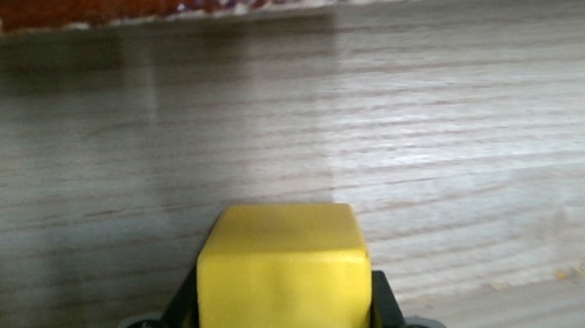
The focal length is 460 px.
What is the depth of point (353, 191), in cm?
19.4
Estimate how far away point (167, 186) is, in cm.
18.4
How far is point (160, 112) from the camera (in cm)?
18.0
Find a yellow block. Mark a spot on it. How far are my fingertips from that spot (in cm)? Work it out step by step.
Where the fingertips would meet: at (291, 294), depth ≈ 16.4 cm
Yellow block: at (284, 270), depth ≈ 13.3 cm
Ahead = object depth − fingertip depth = 13.3 − 16.4 = -3.1 cm
Right of the fingertips ≈ 0.0 cm
Down from the fingertips ≈ -1.8 cm
Straight-line distance = √(ahead² + right² + down²) = √((-3.1)² + 0.0² + (-1.8)²) = 3.6 cm
